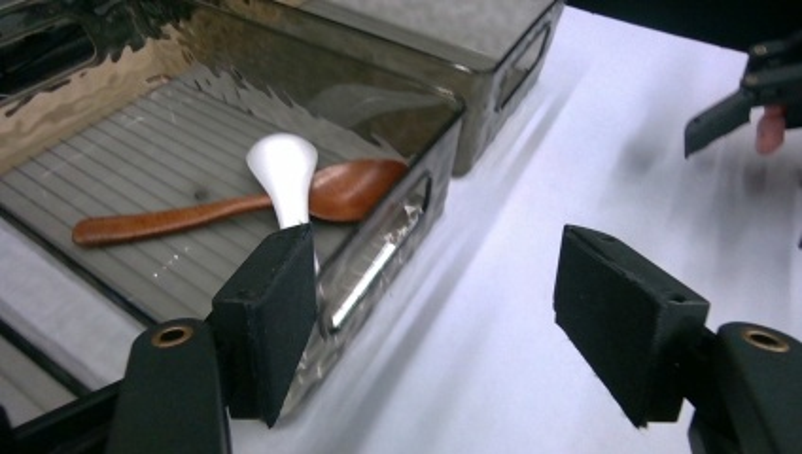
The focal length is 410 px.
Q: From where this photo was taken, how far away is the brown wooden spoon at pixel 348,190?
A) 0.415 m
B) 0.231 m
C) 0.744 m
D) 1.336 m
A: B
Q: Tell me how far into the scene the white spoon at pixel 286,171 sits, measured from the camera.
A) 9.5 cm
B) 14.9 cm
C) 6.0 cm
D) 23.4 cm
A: D
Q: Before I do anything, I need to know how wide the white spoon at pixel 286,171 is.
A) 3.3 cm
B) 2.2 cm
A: A
